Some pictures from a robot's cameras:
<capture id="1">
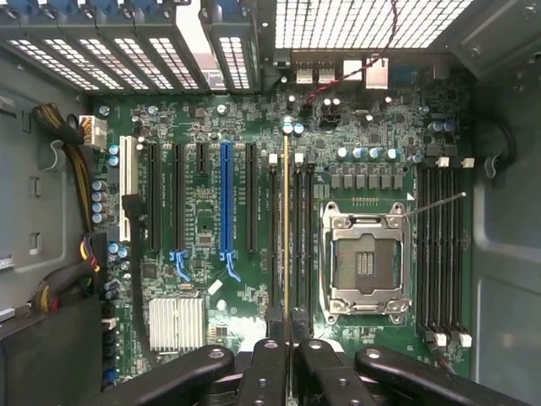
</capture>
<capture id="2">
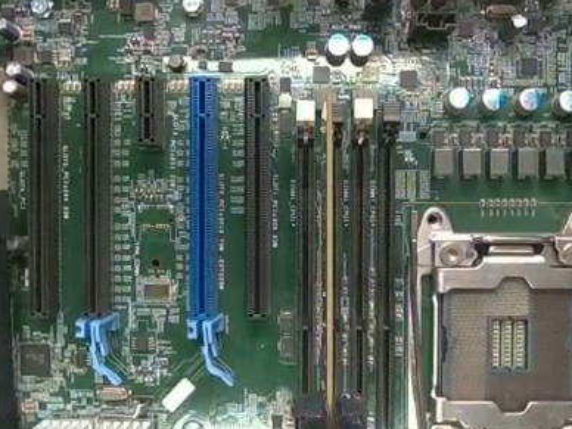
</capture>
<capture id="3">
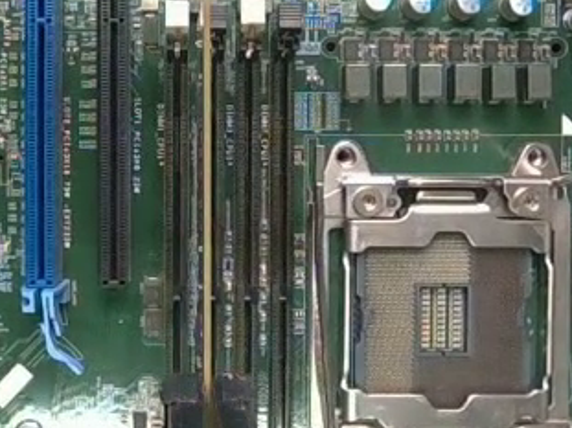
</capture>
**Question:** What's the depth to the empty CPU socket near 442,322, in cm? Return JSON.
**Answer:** {"estimate_cm": 22.4}

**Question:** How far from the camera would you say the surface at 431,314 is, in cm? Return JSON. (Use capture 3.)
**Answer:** {"estimate_cm": 22.4}

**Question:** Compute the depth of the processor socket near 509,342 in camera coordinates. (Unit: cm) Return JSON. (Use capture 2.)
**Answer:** {"estimate_cm": 21.8}

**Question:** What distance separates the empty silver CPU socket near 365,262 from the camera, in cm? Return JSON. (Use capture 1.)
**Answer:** {"estimate_cm": 27.8}

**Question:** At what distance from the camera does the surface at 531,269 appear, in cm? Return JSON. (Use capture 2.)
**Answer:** {"estimate_cm": 21.5}

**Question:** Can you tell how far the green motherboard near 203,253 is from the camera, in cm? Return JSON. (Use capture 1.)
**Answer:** {"estimate_cm": 28.3}

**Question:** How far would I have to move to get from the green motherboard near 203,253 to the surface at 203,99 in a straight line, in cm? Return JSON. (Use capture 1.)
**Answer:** {"estimate_cm": 13.1}

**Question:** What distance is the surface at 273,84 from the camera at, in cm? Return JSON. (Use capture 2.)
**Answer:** {"estimate_cm": 22.3}

